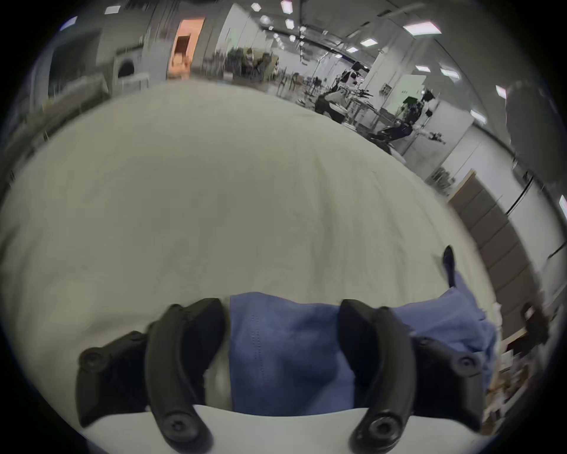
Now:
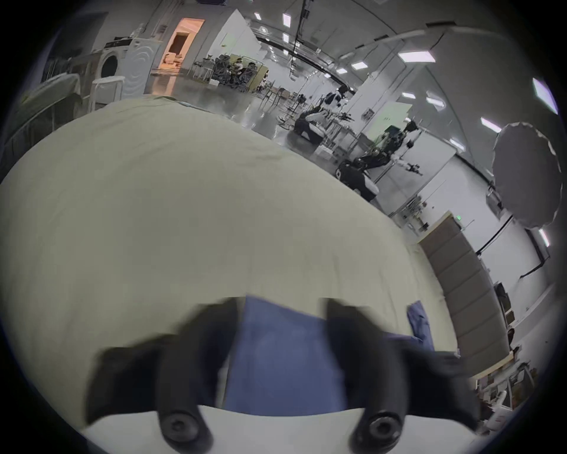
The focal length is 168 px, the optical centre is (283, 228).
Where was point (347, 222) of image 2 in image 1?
[380, 158]
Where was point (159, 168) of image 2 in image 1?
[230, 105]
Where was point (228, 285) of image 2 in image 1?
[307, 154]
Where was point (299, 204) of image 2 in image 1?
[340, 138]
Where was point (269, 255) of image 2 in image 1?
[329, 151]
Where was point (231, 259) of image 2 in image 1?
[304, 145]
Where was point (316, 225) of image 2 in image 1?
[357, 150]
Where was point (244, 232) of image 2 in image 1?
[307, 137]
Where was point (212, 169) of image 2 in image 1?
[270, 110]
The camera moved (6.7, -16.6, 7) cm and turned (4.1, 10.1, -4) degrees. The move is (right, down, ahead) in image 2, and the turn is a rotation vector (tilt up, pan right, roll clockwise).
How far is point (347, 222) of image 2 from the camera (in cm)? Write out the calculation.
Same point in image 1: (380, 158)
Lens distortion: too large to triangulate
Estimated depth: about 49.4 cm
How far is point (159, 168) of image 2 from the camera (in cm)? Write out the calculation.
Same point in image 1: (230, 105)
Lens distortion: too large to triangulate
Estimated depth: about 23.8 cm
